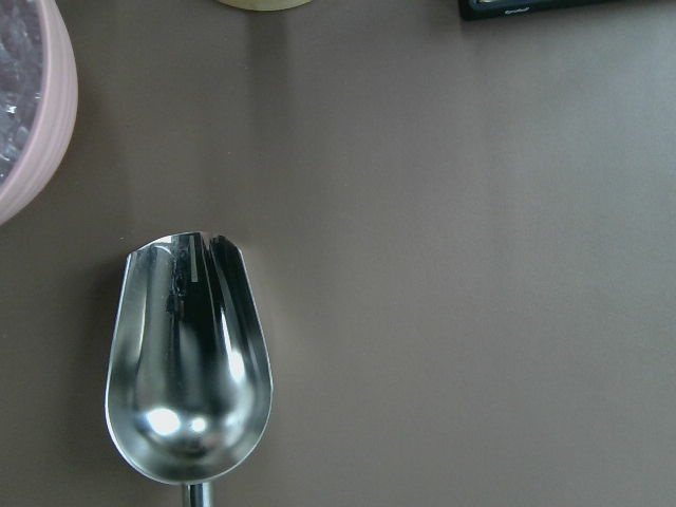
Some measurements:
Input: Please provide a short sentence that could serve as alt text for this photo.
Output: A shiny metal scoop lies on a brownish-grey surface near a pink container that is partly in view.
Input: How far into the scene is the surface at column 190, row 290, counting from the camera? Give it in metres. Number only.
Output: 0.310
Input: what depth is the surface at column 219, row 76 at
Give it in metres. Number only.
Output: 0.318
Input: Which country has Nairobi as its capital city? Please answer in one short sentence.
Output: Nairobi is the capital city of Kenya.
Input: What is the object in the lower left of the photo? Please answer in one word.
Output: Scoop
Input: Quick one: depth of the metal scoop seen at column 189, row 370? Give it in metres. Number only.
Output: 0.306
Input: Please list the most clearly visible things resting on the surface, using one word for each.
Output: Scoop, container
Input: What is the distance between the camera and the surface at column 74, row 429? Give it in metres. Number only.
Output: 0.322
